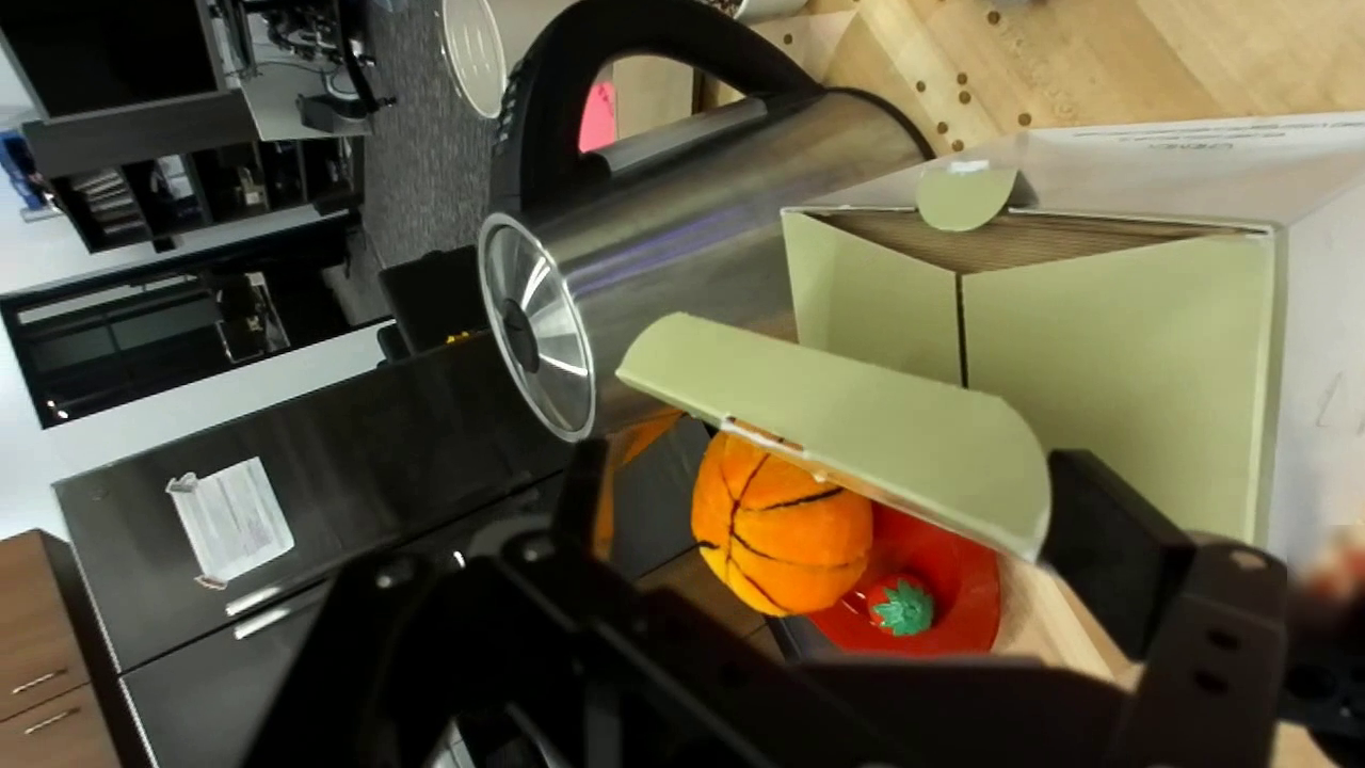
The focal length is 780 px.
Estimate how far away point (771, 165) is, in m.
0.398
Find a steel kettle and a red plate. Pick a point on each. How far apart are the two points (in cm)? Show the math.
Steel kettle: pixel (632, 227), depth ≈ 35.8 cm
Red plate: pixel (926, 553), depth ≈ 52.9 cm
Offset in the image plane ≈ 26.4 cm
Depth offset = 52.9 - 35.8 = 17.1 cm
Straight-line distance = √(offset in the image plane² + depth offset²) = √(26.4² + 17.1²) = 31.5 cm
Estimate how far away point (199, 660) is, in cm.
198.9
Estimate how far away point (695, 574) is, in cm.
254.9
